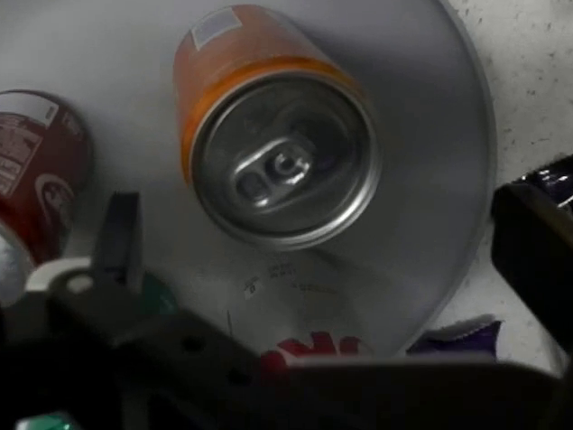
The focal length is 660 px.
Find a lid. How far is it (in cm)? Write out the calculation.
Position in the image: (286, 154)
Edges: (205, 208), (369, 116)
Size in the image = √((369 - 205)² + (208 - 116)²) = 188 px
Physical size ≈ 5.1 cm
Distance = focal length · physical size / size in the image = 660 · 5.1 / 188 = 17.9 cm
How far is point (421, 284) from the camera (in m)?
0.315
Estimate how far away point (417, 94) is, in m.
0.280
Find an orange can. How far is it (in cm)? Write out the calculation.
Position in the image: (274, 117)
Edges: (180, 134), (373, 118)
Size in the image = √((373 - 180)² + (134 - 118)²) = 194 px
Physical size ≈ 5.2 cm
Distance = focal length · physical size / size in the image = 660 · 5.2 / 194 = 17.7 cm
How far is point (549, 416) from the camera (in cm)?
7.6
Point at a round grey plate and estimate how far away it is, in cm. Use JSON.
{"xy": [62, 15], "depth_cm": 26.3}
